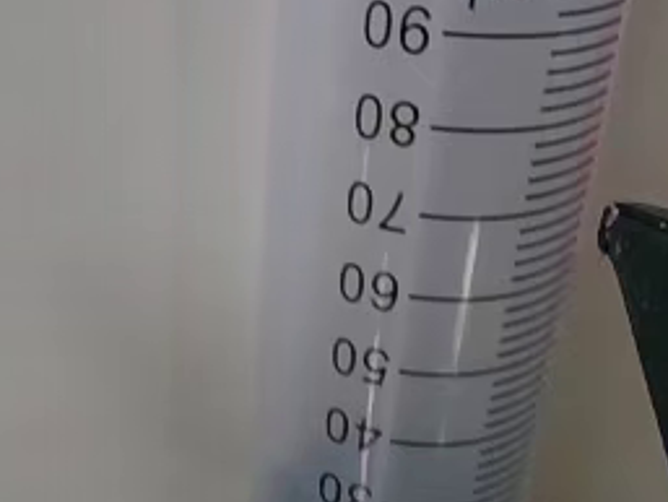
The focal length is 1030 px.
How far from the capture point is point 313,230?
4.82 inches

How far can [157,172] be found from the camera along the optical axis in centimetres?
14.2

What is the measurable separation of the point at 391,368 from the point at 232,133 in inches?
1.54

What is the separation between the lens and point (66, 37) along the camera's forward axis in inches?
5.09

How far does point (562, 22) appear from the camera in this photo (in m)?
0.108

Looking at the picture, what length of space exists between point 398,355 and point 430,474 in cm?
1.9

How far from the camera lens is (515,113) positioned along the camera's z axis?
0.111 m

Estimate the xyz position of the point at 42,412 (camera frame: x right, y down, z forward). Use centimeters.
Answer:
(-4.5, 2.5, 15.6)

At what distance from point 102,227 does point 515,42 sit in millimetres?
65

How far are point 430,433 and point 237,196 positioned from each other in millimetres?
42

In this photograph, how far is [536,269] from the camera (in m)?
0.123

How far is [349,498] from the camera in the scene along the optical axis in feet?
0.445

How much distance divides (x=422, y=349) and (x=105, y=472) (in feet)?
0.213

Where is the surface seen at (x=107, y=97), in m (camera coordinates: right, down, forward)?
(-0.030, -0.021, 0.135)

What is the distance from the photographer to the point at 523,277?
12.3 centimetres

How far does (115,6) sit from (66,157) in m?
0.023

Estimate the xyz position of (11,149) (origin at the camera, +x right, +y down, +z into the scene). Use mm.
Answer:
(-44, -14, 135)

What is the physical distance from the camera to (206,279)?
152 millimetres
